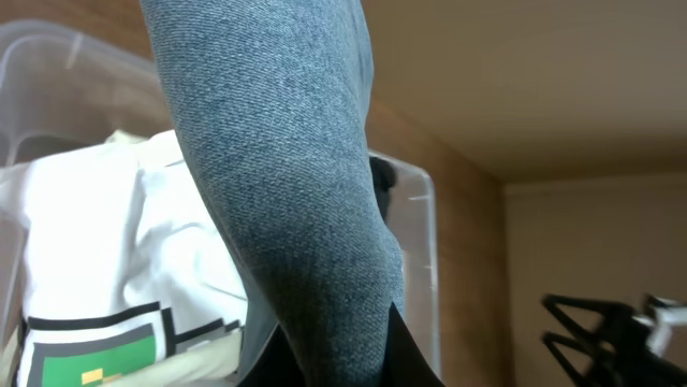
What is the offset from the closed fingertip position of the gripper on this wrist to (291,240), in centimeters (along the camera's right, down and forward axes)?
(-1.0, -2.5, -2.6)

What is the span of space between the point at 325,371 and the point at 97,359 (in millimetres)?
204

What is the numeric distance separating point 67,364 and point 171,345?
0.181 ft

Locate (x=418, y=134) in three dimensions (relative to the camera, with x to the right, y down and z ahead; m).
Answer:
(0.144, -0.117, 0.683)

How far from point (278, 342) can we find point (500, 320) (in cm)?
92.9

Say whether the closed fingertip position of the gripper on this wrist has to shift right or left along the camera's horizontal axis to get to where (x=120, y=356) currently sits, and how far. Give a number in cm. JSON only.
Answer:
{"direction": "left", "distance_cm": 13.4}

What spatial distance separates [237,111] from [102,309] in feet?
0.673

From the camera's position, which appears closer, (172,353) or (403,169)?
(172,353)

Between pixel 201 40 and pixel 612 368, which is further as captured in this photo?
pixel 612 368

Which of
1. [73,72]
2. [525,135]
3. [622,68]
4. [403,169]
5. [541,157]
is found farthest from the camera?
[541,157]

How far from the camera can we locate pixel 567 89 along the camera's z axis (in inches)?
20.82

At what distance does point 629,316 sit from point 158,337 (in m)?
0.468

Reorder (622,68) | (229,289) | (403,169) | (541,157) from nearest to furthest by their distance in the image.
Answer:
(229,289) → (403,169) → (622,68) → (541,157)

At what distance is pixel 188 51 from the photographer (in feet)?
0.229

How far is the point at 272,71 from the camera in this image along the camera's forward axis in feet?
0.234

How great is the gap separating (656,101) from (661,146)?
0.747ft

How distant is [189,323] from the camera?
242mm

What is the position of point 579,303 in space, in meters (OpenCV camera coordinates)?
(0.279, 0.129, 0.410)

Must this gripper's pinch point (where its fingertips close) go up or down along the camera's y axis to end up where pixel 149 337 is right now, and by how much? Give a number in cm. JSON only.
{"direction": "down", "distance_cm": 5.7}

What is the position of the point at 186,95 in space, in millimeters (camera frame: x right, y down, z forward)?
(-32, -20, 70)

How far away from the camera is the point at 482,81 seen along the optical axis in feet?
1.728

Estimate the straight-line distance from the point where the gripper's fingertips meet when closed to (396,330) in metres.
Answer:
0.024

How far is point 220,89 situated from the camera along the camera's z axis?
0.069 meters

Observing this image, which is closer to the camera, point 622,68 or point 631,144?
point 622,68

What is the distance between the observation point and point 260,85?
7.0cm

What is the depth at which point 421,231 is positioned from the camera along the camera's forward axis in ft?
1.349

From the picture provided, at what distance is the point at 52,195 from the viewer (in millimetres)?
195
